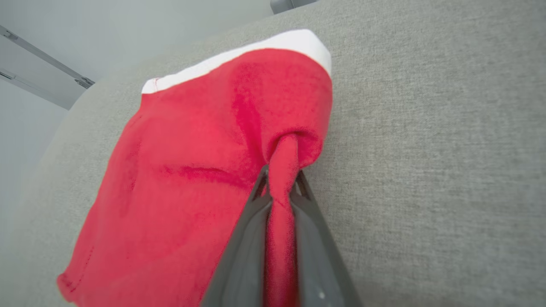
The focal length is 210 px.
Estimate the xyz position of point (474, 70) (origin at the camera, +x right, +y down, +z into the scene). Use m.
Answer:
(0.114, -0.047, 0.115)

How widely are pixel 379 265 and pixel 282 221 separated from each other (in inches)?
2.33

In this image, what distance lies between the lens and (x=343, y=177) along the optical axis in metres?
0.119

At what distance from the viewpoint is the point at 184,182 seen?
12.7 cm

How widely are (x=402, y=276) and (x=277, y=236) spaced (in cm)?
6.6

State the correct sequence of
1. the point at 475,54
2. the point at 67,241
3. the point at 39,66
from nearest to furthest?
1. the point at 475,54
2. the point at 67,241
3. the point at 39,66

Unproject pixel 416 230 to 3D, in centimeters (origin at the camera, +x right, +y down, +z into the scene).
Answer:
(6.6, 3.6, 9.6)

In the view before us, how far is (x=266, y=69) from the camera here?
9.6 centimetres

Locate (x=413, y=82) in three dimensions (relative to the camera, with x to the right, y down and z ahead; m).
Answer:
(0.085, -0.043, 0.126)

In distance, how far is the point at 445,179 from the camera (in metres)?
0.099

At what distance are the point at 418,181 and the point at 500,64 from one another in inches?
3.25

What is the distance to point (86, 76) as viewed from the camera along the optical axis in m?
0.953

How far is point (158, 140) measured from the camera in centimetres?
14.2

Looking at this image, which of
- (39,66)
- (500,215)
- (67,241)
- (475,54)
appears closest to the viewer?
(500,215)

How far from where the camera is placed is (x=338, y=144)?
12.9cm

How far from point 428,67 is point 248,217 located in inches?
5.47

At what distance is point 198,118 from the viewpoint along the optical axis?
0.136 metres

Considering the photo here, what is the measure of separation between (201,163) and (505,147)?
154 millimetres

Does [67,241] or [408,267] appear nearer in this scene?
[408,267]

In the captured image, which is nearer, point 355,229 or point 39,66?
point 355,229

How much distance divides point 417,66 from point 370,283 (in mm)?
128

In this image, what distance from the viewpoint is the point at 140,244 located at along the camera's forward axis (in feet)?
0.382

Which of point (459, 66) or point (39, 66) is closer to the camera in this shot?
point (459, 66)
